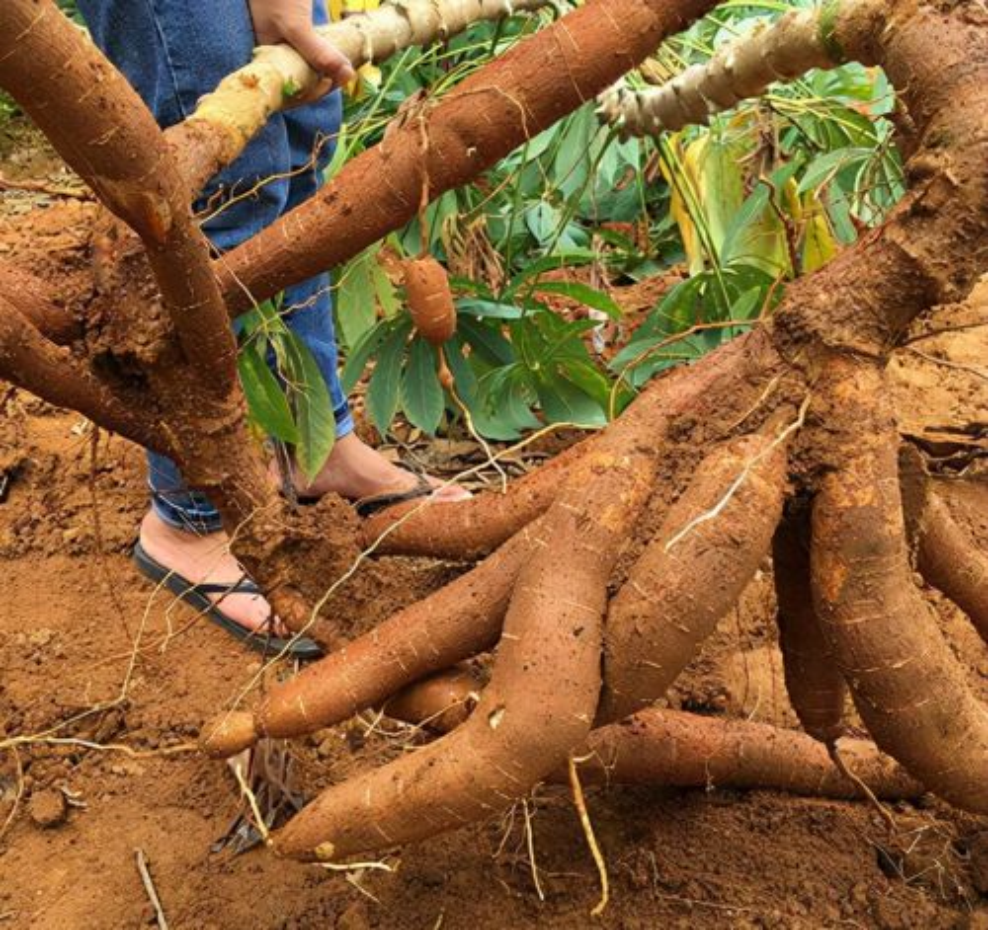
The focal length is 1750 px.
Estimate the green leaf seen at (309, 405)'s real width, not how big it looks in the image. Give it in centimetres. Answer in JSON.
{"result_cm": 4}
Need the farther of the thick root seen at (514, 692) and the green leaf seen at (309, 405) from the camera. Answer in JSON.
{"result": "green leaf"}
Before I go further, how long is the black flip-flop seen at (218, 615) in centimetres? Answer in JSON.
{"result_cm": 25}
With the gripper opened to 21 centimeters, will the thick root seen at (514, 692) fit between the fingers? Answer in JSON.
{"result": true}
